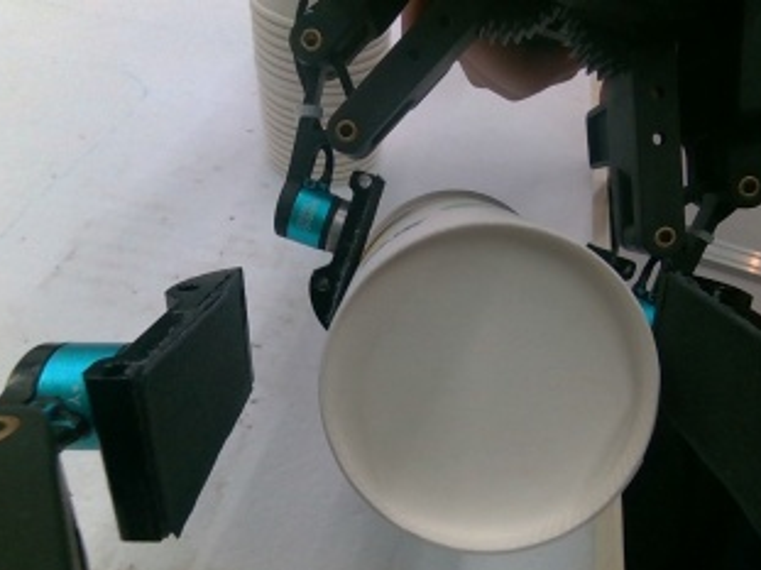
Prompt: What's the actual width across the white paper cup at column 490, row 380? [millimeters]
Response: ~48 mm.

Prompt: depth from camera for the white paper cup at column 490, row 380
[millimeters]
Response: ~77 mm.

